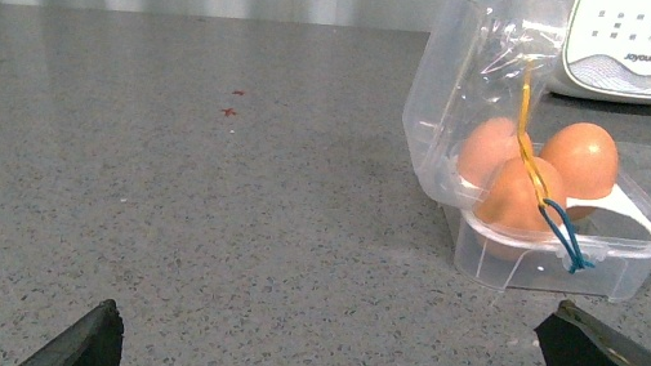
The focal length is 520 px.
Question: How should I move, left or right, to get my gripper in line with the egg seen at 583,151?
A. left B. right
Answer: B

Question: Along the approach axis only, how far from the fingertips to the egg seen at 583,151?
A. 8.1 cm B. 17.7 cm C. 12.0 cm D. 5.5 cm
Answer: B

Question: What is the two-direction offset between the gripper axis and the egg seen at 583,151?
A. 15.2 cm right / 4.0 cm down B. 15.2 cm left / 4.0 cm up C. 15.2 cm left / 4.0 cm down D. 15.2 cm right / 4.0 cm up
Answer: A

